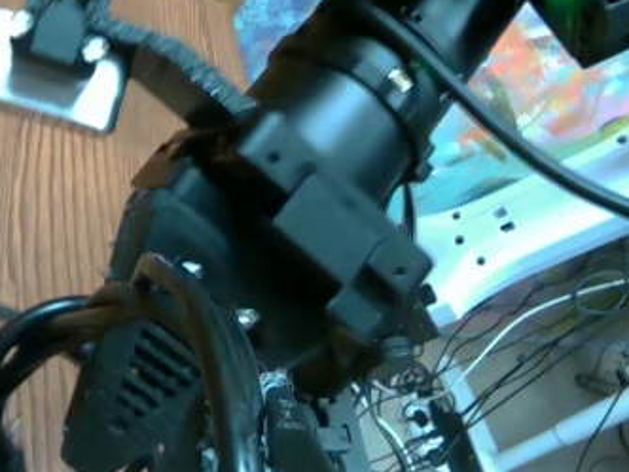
line length point (258, 245) to point (279, 120) (inches) ... 1.5
range point (197, 258) to point (124, 452) (inches) ... 2.3
point (518, 241) to point (451, 381) dist (inches) ... 59.3
point (451, 381) depth estimate (inches) ... 71.4
camera proximity point (16, 201) vs point (197, 258) ... point (197, 258)
point (518, 241)/point (258, 245) farther from lens ... point (518, 241)
point (124, 452) distance from lens (inches) ... 6.8
